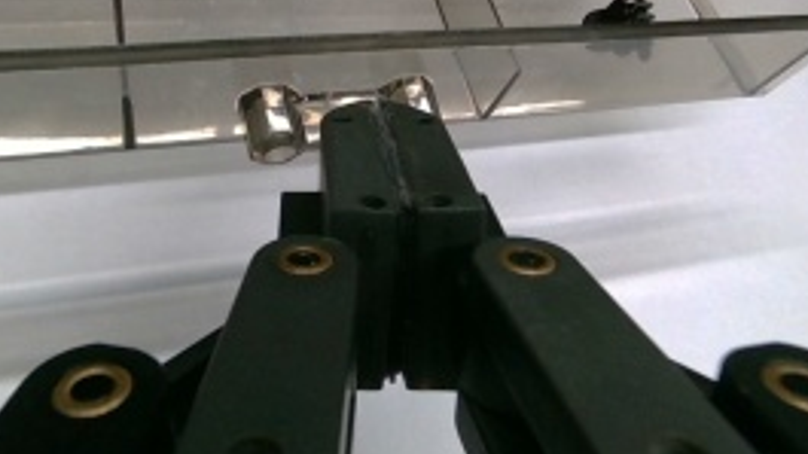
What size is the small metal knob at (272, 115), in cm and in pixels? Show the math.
Real size ≈ 1.1 cm
Endpoints: (272, 86), (272, 163)
Size in pixels = 163 - 86 = 77 px
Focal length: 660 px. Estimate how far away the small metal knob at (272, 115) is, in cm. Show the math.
Depth = focal length * real size / size in pixels = 660 * 1.1 / 77 = 9.4 cm
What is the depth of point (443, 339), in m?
0.083
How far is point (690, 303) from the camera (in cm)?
15.6
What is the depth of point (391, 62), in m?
0.099
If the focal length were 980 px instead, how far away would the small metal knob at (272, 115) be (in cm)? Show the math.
Depth = focal length * real size / size in pixels = 980 * 1.1 / 77 = 14.0 cm
